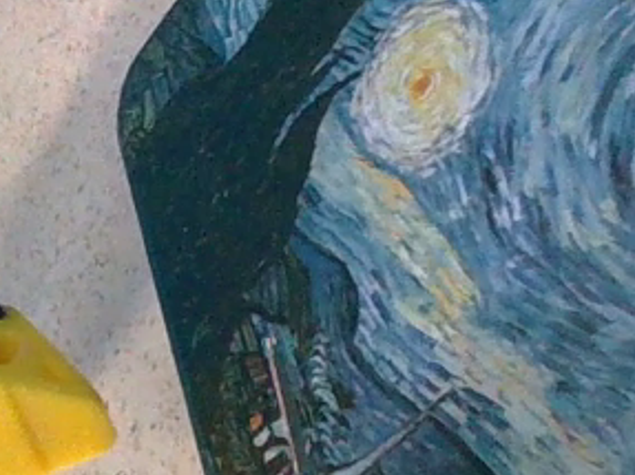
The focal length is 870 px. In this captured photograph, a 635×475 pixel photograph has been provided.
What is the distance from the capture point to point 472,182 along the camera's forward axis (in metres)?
0.102

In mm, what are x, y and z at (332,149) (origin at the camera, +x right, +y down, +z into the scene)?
(2, -12, 122)

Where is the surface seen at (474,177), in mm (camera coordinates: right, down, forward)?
(18, -7, 102)

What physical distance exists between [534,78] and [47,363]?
0.131 m

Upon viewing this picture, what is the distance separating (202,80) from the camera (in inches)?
5.99

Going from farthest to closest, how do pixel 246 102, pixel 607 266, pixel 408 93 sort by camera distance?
pixel 246 102
pixel 408 93
pixel 607 266

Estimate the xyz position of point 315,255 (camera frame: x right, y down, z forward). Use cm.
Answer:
(0.0, 0.3, 12.0)

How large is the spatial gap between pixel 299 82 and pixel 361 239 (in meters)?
0.030

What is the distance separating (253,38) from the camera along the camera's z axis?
0.468 ft

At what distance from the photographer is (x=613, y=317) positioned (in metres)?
0.085

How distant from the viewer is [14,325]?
19.6 centimetres

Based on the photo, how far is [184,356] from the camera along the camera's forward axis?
0.139m

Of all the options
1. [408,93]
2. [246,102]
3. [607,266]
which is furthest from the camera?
[246,102]

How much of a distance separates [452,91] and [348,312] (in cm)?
3.1

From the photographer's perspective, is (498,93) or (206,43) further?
(206,43)

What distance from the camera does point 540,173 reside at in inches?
3.74

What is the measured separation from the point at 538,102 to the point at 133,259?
223 millimetres

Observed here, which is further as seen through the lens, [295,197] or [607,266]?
[295,197]

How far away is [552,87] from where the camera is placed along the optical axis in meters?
0.096

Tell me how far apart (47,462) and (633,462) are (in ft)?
0.483

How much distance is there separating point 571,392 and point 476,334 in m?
0.014

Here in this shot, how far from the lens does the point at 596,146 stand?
0.090 metres

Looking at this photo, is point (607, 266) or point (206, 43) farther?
point (206, 43)
